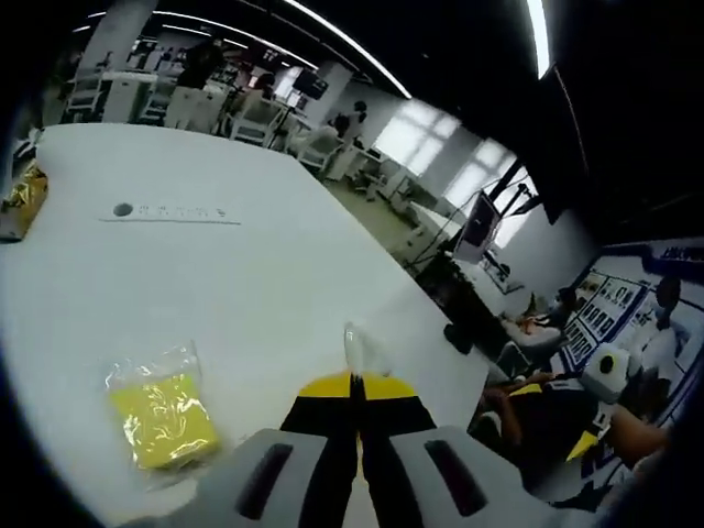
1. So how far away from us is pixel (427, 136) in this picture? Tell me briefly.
14.7 ft from the camera.
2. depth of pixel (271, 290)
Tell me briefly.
1.1 ft.
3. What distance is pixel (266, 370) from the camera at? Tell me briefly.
0.8 ft.
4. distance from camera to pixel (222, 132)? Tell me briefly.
Roughly 6.8 ft.
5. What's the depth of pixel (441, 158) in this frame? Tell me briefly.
14.3 ft or so.
